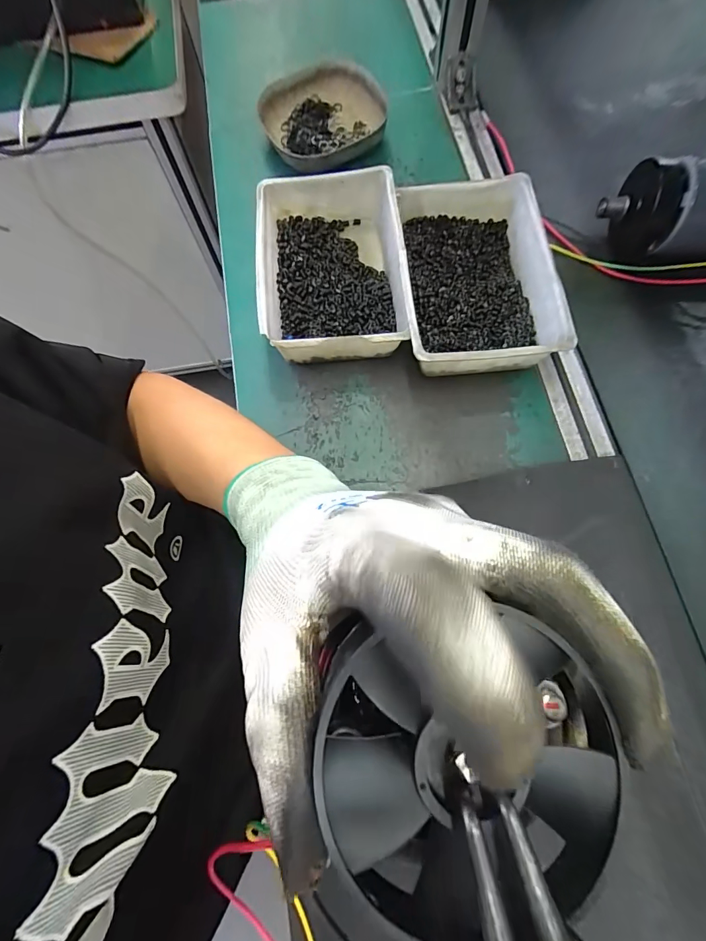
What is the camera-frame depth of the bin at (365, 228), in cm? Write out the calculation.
Opposite edges: (332, 173), (332, 361)
Real span parallel to the image plane ≈ 19.2 cm
Span in pixels = 361 − 173 = 188 px
Focal length ≈ 390 px
Depth = focal length × real span ÷ span in pixels = 390 × 19.2 ÷ 188 = 39.8 cm
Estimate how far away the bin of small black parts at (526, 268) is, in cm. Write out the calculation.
Opposite edges: (474, 182), (497, 371)
Real span parallel to the image plane ≈ 18.8 cm
Span in pixels = √((497 − 474)² + (371 − 182)²) = 190 px
Depth = focal length × real span ÷ span in pixels = 390 × 18.8 ÷ 190 = 38.6 cm
